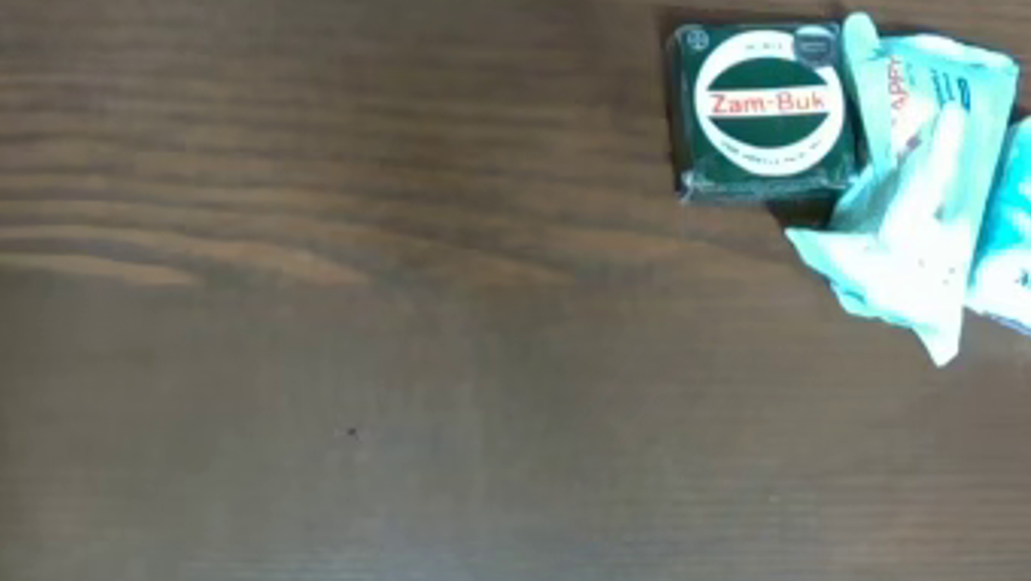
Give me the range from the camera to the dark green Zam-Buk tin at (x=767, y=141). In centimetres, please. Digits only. 36.0
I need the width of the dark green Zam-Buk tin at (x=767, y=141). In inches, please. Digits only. 2.5
